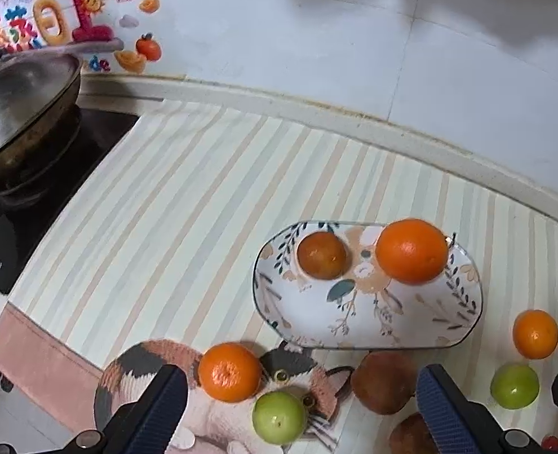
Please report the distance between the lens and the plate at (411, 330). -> It's 14.3in away.
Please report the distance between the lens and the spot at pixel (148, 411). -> It's 3.2in away.
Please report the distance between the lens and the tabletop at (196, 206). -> It's 19.0in away.
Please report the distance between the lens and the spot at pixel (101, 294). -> It's 16.1in away.
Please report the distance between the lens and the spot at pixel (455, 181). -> It's 20.0in away.
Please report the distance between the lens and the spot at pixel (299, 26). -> It's 17.4in away.
